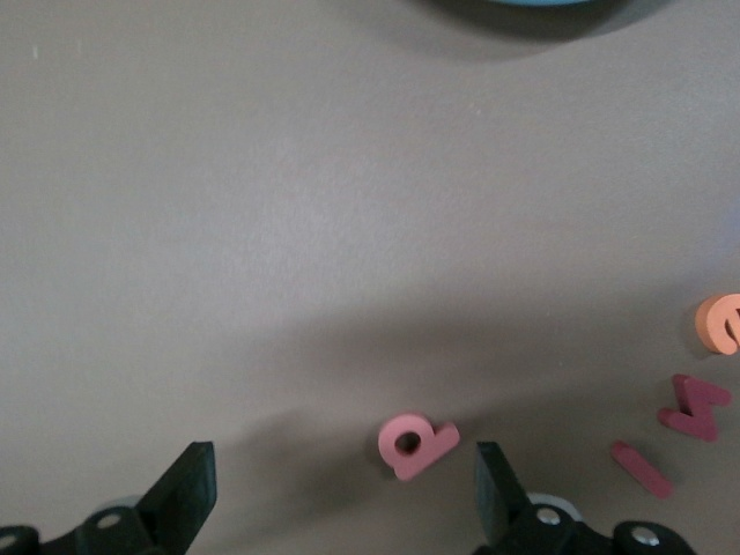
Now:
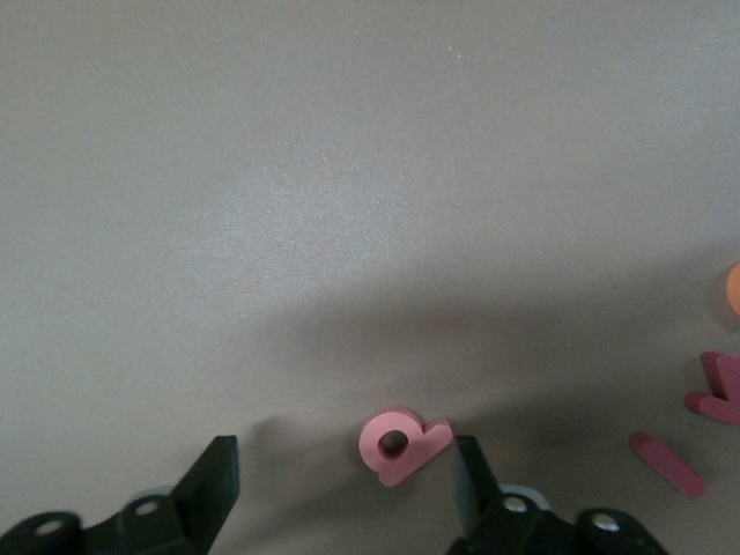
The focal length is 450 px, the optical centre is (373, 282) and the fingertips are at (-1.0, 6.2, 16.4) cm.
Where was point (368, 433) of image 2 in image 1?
[386, 433]
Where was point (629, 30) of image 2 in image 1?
[622, 99]
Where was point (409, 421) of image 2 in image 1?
[423, 424]
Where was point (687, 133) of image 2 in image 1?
[667, 188]
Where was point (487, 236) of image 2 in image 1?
[495, 267]
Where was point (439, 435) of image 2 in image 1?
[448, 437]
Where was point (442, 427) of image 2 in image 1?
[450, 430]
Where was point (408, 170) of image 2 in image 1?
[431, 207]
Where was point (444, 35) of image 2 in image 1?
[466, 94]
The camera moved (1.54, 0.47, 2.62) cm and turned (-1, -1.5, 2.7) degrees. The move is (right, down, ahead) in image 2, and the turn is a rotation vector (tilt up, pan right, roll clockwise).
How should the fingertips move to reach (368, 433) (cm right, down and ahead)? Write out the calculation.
In image 1: (386, 433)
Lens distortion: small
Corrected for the turn = (386, 433) rotated by (1, 1.5, -2.7) degrees = (405, 423)
Shift in x = 405 - 368 = 37 px
Pixels from centre = 405 - 373 = 32 px
Depth = (focal length * move right - pixels from centre * move ahead) / shift = (450 * 1.54 - 32 * 2.62) / 37 = (693 - 83.84) / 37 = 609.16 / 37 = 16.5 cm
Right of the camera = (x - centre x) * depth / focal length = (368 - 373) * 16.5 / 450 = -0.2 cm
Down from the camera = (y - centre y) * depth / focal length = (433 - 282) * 16.5 / 450 = 5.5 cm
Offset = (right, down, depth) - fingertips = (-0.2, 5.5, 16.5) - (-1.0, 6.2, 16.4) = (0.8, -0.7, 0.1) cm
Between the fingers? yes
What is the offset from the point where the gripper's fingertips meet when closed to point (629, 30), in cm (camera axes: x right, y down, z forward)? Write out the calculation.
In image 1: (622, 99)
Lens distortion: small
Corrected for the turn = (622, 99) rotated by (1, 1.5, -2.7) degrees = (630, 75)
Shift in y = 75 - 30 = 45 px
Pixels from centre = 75 - 282 = -207 px
Depth = (focal length * move down - pixels from centre * move ahead) / shift = (450 * 0.47 - (-207) * 2.62) / 45 = (211.5 - (-542.34)) / 45 = 753.84 / 45 = 16.8 cm
Right of the camera ~ 9.7 cm
Down from the camera ~ -9.5 cm
Offset = (right, down, depth) - fingertips = (9.7, -9.5, 16.8) - (-1.0, 6.2, 16.4) = (10.7, -15.7, 0.4) cm
Between the fingers? no
